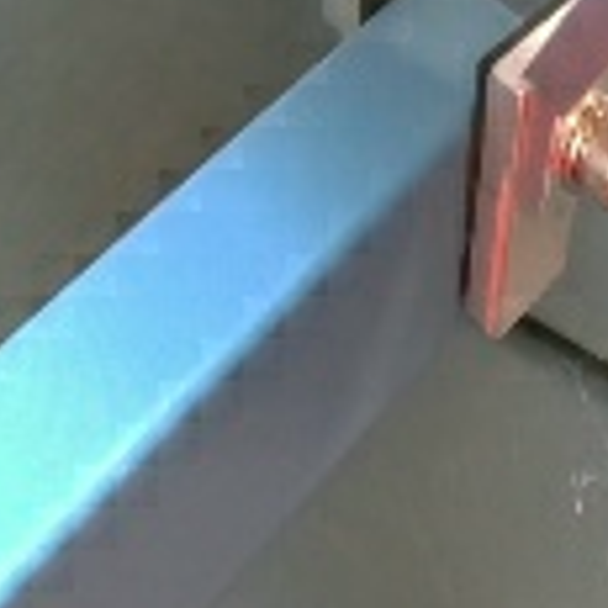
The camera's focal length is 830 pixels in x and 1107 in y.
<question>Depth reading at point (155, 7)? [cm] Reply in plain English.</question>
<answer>Seen from the camera, point (155, 7) lies at a depth of 32.1 centimetres.</answer>
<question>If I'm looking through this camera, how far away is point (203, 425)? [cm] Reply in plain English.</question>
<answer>Seen from the camera, point (203, 425) lies at a depth of 11.7 centimetres.</answer>
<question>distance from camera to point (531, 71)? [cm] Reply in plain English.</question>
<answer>Measured from the camera, point (531, 71) is 12.4 centimetres away.</answer>
